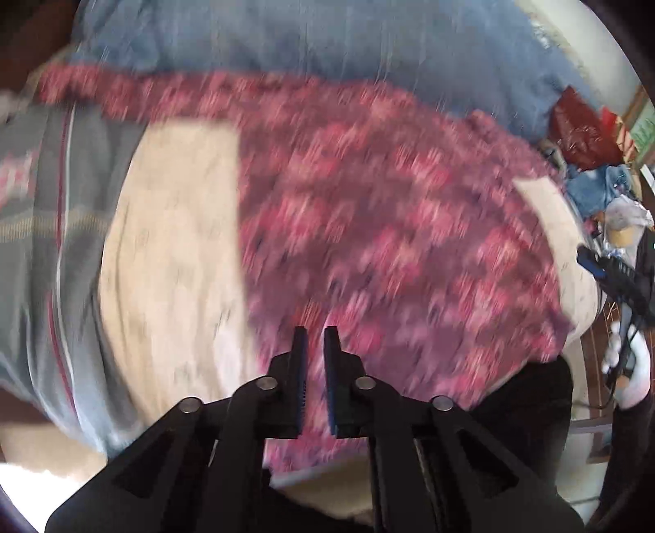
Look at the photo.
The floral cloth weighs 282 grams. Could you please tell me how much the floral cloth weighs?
The floral cloth weighs 282 grams.

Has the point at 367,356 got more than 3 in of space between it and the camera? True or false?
true

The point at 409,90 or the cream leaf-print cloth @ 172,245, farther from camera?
the point at 409,90

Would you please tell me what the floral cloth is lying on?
A cream patterned cloth

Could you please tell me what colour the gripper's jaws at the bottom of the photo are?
The gripper's jaws are black.

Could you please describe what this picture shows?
A black two-jawed gripper is held over a pile of fabrics, with a pink and purple floral cloth over a cream one, grey fabric on the left, blue fabric at the top, and a white-gloved hand holding a black device on the right.

